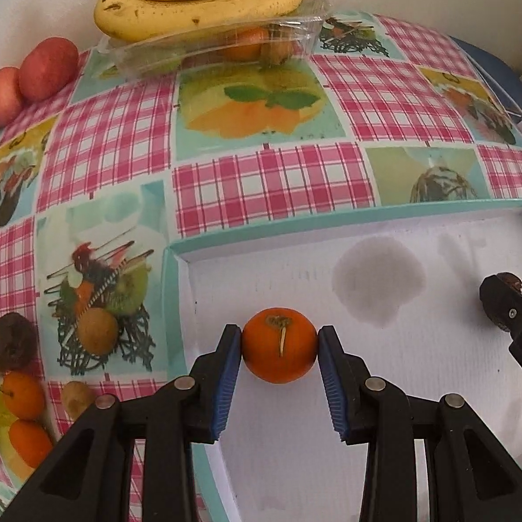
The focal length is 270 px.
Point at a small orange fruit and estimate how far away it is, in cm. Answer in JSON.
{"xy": [279, 344], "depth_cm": 10.4}
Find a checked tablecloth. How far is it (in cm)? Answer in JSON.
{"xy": [271, 180], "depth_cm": 15.8}
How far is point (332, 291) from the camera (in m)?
0.147
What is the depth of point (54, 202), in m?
0.150
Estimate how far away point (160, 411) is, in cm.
6.0
